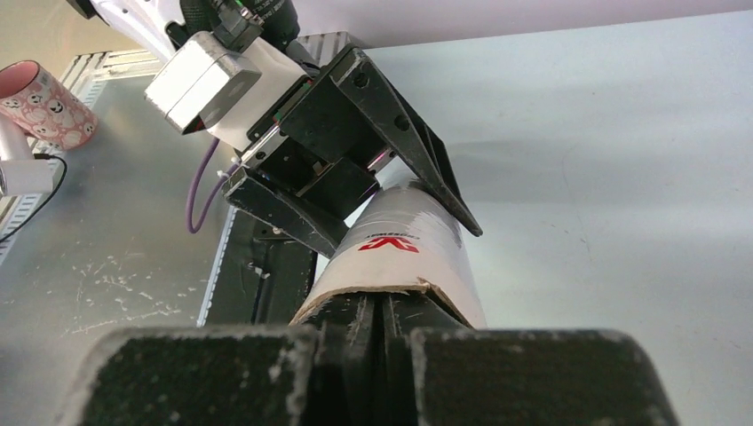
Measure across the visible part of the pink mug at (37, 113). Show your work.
Actual span ≈ 8.8 cm
Opposite edges: (24, 129), (61, 85)
Apparent span = sqrt((61 - 24)^2 + (129 - 85)^2) = 57 px
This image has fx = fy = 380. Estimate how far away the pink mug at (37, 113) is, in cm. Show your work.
Depth = focal length * actual span / apparent span = 380 * 8.8 / 57 = 58.7 cm
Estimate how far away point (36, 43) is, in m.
0.820
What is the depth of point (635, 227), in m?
0.421
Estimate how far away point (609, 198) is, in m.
0.444
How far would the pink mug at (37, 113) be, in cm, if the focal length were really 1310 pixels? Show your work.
Depth = focal length * actual span / apparent span = 1310 * 8.8 / 57 = 202.2 cm
